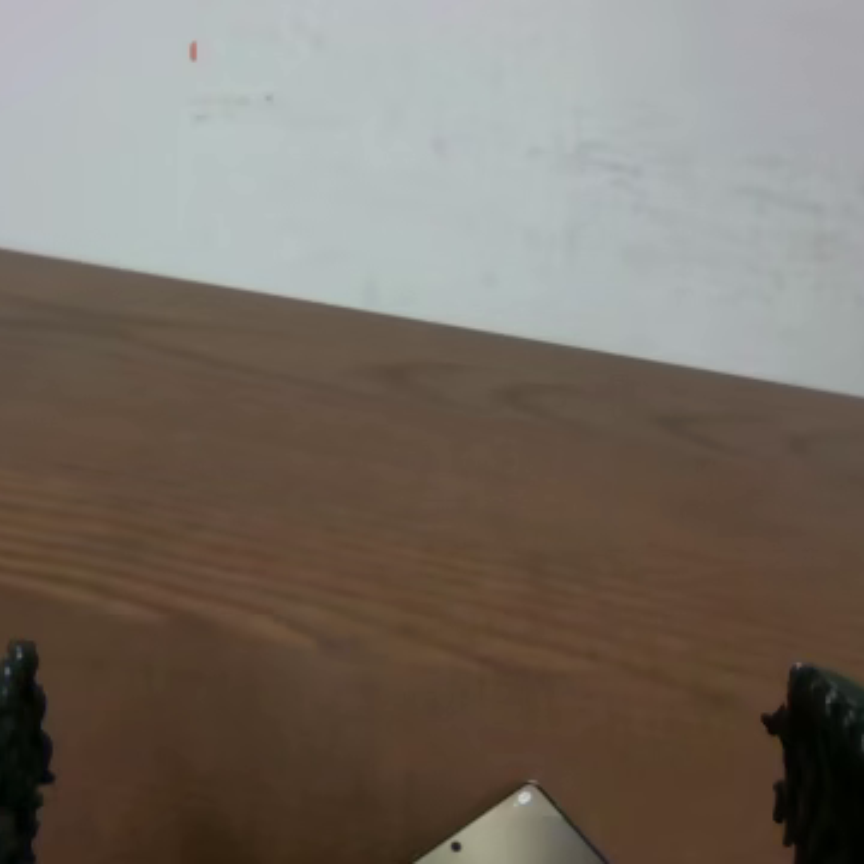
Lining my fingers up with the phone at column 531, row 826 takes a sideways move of 33 mm to the right.
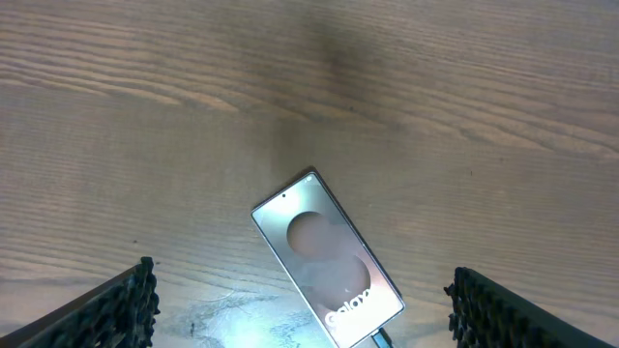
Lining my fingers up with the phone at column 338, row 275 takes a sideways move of 27 mm to the right.
